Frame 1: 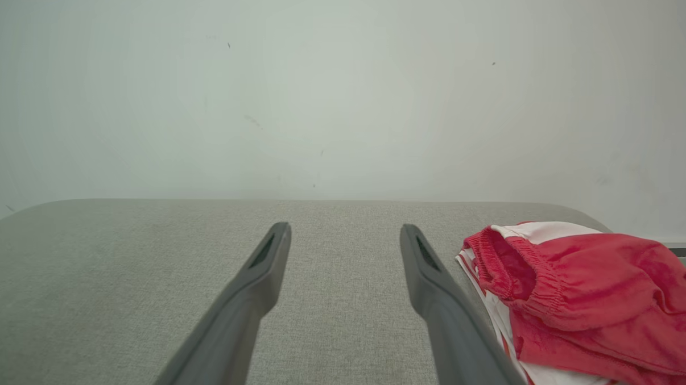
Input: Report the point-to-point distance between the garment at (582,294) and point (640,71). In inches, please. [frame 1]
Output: ~26.4 in.
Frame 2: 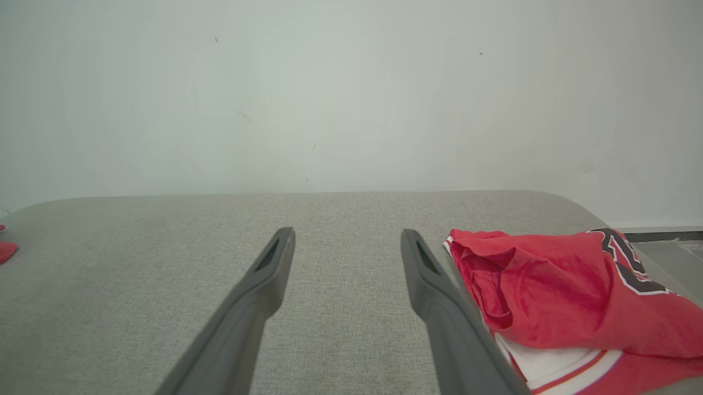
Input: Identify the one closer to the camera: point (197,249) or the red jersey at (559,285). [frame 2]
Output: The red jersey at (559,285).
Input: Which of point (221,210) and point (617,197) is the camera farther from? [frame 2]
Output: Point (617,197).
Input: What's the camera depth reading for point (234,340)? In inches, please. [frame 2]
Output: ~2.5 in.
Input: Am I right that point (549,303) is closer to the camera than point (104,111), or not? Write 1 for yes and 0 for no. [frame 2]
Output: 1
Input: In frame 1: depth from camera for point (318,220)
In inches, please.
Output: ~15.9 in.
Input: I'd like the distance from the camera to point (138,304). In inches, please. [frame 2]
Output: ~10.0 in.
